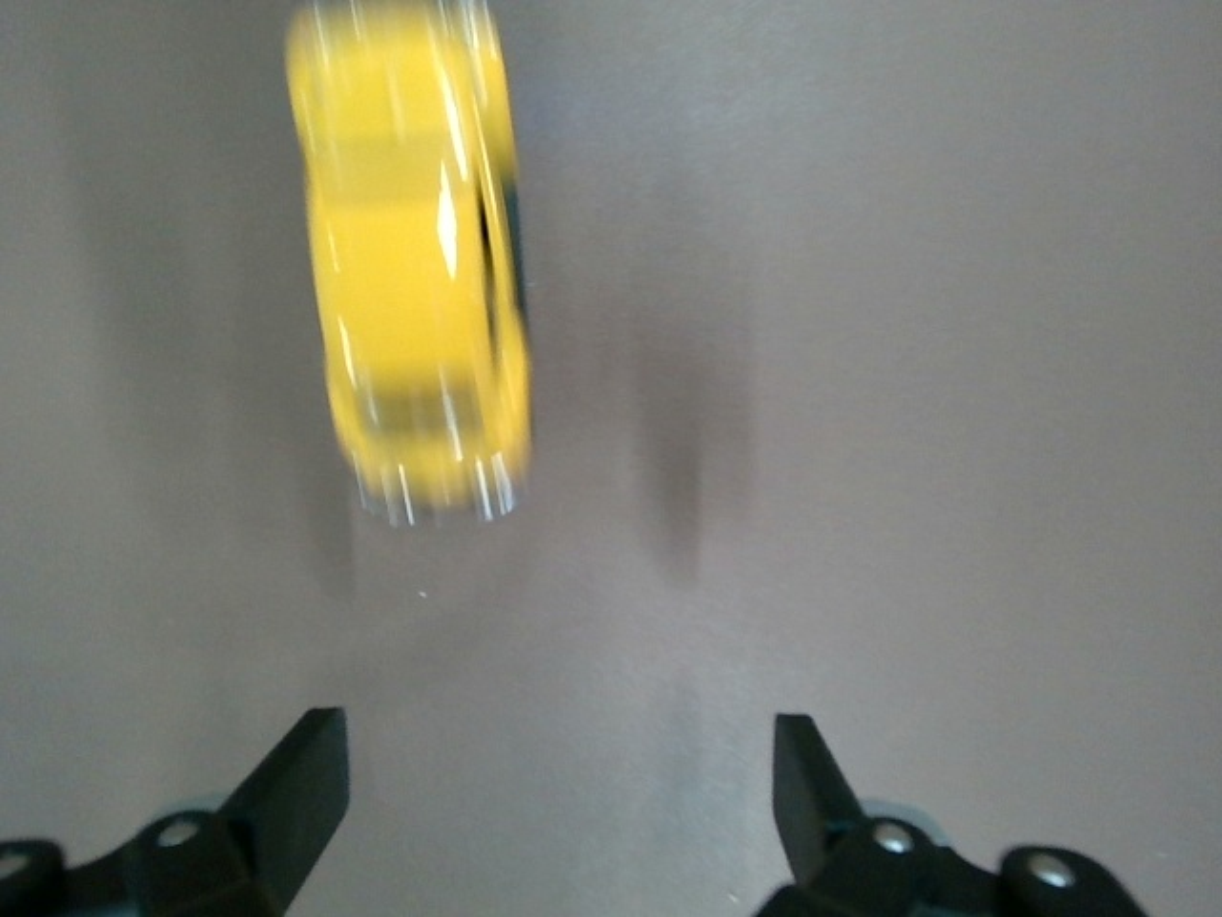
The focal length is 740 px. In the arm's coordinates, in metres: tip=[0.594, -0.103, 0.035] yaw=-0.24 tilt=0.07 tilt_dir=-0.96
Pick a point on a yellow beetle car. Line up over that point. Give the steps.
Yellow beetle car: at (396, 85)
Where the gripper would land: (567, 666)
Offset right in the picture ~ -0.027 m
Offset up in the picture ~ 0.130 m
Picture right, in the arm's axes = (cos(yaw), sin(yaw)) = (cos(-0.24), sin(-0.24)) = (0.971, -0.238)
Picture up, in the arm's axes = (-sin(yaw), cos(yaw)) = (0.238, 0.971)
Move = offset right * picture right + offset up * picture up = -0.027 * (0.971, -0.238) + 0.130 * (0.238, 0.971) = (0.005, 0.133) m
New position = tip + move = (0.594, -0.103) + (0.005, 0.133) = (0.599, 0.030) m
Distance to move = sqrt(0.005**2 + 0.133**2) = 0.133 m
Lined up to begin with (within 0.02 m)? 0.133 >= 0.02, so no
